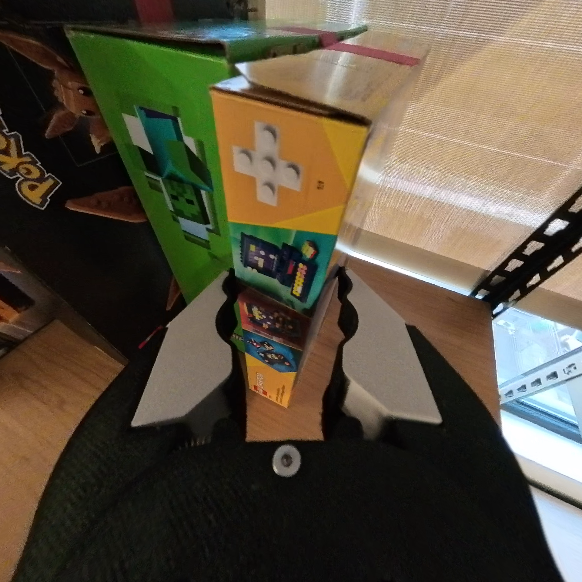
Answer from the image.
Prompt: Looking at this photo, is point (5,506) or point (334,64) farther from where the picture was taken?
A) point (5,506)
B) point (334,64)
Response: A

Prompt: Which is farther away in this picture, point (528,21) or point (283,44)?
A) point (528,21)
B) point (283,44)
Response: A

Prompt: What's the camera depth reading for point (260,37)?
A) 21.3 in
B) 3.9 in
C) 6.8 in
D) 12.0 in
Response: B

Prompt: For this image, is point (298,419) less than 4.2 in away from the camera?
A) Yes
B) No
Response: B

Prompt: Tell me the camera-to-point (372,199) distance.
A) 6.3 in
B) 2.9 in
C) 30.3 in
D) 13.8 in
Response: D

